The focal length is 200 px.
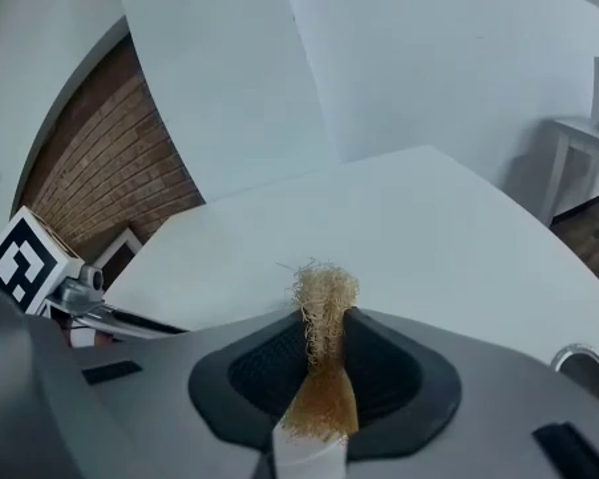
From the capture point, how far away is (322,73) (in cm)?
45.7

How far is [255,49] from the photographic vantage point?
31.1 cm

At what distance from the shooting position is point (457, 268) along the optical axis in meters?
0.168

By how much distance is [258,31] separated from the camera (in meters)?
0.285

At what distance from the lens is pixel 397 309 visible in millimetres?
168

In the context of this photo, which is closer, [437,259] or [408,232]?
[437,259]

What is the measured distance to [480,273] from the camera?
15.1cm

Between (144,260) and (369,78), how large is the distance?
30.57 inches

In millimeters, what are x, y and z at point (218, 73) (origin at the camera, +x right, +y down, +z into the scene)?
(-196, -359, 350)

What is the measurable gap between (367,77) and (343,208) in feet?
1.494

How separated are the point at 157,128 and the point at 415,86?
91.2cm

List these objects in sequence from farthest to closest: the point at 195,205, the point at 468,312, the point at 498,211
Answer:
the point at 195,205 → the point at 498,211 → the point at 468,312

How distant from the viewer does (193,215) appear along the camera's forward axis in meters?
0.541

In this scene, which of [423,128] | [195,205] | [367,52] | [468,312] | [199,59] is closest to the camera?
[468,312]

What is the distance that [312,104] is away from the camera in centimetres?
37.7

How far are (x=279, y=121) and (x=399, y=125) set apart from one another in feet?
1.302

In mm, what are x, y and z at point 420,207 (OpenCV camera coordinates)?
(171, -42, 251)

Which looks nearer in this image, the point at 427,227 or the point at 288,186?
the point at 427,227

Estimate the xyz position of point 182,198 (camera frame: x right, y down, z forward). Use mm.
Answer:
(-503, -162, 803)

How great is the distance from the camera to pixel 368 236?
9.89 inches

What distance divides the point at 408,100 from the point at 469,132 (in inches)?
10.82

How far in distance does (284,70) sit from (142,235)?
1.090m

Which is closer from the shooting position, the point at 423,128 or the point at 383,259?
the point at 383,259
